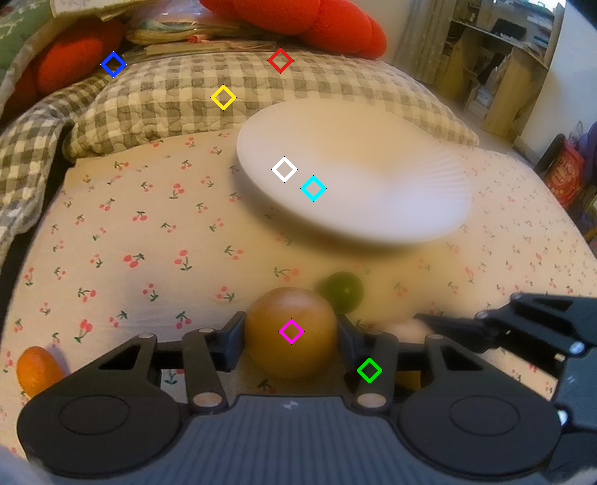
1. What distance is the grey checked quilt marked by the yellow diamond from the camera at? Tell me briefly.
Maybe 27.4 centimeters.
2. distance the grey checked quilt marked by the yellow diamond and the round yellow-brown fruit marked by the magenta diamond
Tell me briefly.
Somewhere around 27.4 centimeters.
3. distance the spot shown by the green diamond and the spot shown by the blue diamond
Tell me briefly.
I'd say 64.5 centimeters.
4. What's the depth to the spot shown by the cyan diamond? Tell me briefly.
The camera is 22.9 centimeters from the spot shown by the cyan diamond.
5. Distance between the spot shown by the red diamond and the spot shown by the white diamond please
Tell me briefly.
Looks like 21.4 centimeters.
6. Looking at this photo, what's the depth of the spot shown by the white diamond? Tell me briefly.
It's roughly 22.9 centimeters from the lens.
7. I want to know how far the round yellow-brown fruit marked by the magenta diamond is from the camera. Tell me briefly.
The camera is 12.2 centimeters from the round yellow-brown fruit marked by the magenta diamond.
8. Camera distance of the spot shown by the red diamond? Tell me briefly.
Looks like 31.5 centimeters.
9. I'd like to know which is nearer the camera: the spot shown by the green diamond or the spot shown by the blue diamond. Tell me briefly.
The spot shown by the green diamond sits closer.
